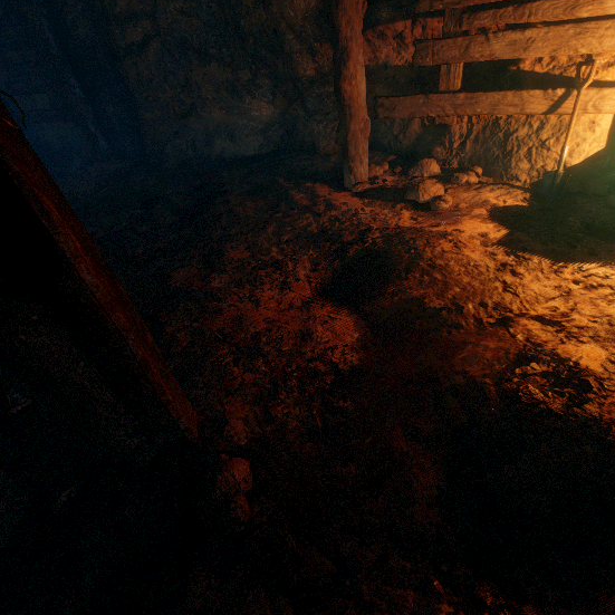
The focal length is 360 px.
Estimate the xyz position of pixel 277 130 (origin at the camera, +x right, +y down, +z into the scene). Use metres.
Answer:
(-0.53, -3.10, 6.11)

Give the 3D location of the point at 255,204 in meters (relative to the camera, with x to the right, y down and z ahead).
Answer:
(-0.70, -1.36, 4.67)

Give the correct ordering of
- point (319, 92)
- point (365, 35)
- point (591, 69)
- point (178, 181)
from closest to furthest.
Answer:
point (591, 69) → point (365, 35) → point (319, 92) → point (178, 181)

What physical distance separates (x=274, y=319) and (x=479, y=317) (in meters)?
1.70

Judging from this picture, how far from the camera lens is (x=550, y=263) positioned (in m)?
3.08

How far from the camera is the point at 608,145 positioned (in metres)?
3.77

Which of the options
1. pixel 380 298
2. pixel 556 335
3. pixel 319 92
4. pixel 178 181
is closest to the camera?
pixel 556 335

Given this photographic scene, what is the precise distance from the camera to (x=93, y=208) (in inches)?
217

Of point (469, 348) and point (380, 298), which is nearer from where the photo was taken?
point (469, 348)

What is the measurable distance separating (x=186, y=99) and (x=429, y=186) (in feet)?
14.4

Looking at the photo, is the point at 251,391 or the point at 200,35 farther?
the point at 200,35

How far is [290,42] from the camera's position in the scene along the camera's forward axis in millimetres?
4735

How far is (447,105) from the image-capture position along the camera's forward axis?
4059mm

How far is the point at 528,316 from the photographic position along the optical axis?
2.74 m

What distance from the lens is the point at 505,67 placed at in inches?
157

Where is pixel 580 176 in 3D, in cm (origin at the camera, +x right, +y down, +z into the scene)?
(304, -145, 396)

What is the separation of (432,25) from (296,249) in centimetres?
316

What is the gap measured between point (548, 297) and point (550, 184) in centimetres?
175

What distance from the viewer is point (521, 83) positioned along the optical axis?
3.95 m

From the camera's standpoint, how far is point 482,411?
2200 mm

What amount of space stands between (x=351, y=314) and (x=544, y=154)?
3.06m

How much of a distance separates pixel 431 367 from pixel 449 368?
0.11 m

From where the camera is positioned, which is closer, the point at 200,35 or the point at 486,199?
the point at 486,199
